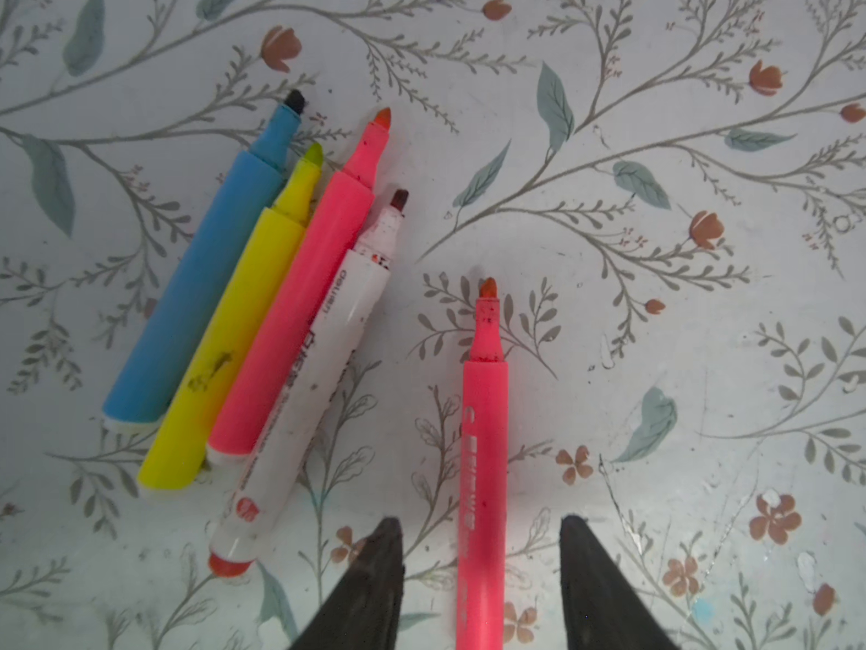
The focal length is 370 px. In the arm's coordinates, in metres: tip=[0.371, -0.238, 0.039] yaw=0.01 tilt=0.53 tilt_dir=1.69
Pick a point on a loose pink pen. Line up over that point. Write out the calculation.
Loose pink pen: at (484, 411)
Going straight down, the gripper lands at: (487, 504)
Error right in the picture: about -0.001 m
Error up in the picture: about 0.027 m
Picture right, in the arm's axes = (cos(yaw), sin(yaw)) = (cos(0.01), sin(0.01)) = (1.000, 0.010)
Picture up, in the arm's axes = (-sin(yaw), cos(yaw)) = (-0.010, 1.000)
Move = error right * picture right + error up * picture up = -0.001 * (1.000, 0.010) + 0.027 * (-0.010, 1.000) = (-0.001, 0.027) m
Goal = tip + move = (0.371, -0.238) + (-0.001, 0.027) = (0.370, -0.211) m
Length of the move = sqrt((-0.001)^2 + 0.027^2) = 0.027 m
Already lined up (within 0.02 m)? 0.027 >= 0.02, so no
